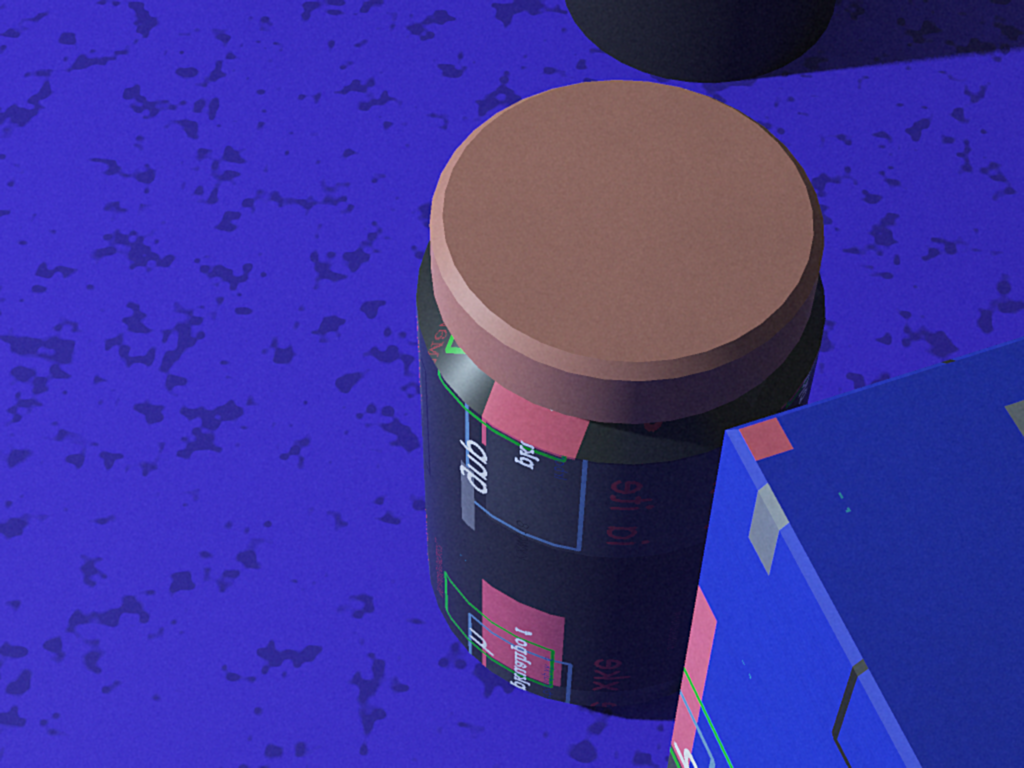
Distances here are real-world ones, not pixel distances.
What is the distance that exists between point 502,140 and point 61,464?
5.55 inches

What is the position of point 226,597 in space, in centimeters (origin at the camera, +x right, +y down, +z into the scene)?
(-5.6, 4.2, 38.9)

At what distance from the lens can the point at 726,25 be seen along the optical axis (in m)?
0.46

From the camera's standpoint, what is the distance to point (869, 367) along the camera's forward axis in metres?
0.42

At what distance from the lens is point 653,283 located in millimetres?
298

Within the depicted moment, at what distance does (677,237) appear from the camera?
304 millimetres

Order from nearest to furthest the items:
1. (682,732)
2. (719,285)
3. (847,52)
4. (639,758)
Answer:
(682,732)
(719,285)
(639,758)
(847,52)

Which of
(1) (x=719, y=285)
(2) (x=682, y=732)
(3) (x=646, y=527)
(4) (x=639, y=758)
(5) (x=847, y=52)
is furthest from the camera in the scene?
(5) (x=847, y=52)

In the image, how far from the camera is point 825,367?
0.42 metres

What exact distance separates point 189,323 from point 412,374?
0.05m

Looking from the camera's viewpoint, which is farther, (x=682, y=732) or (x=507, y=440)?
(x=507, y=440)

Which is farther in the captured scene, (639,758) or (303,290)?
(303,290)

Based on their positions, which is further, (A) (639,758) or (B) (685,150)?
(A) (639,758)

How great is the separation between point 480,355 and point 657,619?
0.07 metres

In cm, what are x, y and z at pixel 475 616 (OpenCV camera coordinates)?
(-0.7, 4.3, 36.2)

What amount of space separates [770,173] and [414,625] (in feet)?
0.41

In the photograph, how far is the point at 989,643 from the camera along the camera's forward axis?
157mm

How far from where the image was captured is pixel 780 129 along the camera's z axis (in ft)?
1.52

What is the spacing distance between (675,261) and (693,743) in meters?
0.11

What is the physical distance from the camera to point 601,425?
11.89 inches

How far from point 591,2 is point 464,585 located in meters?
0.17

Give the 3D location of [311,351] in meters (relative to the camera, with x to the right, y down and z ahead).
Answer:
(-0.043, -0.007, 0.425)

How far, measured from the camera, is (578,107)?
319mm
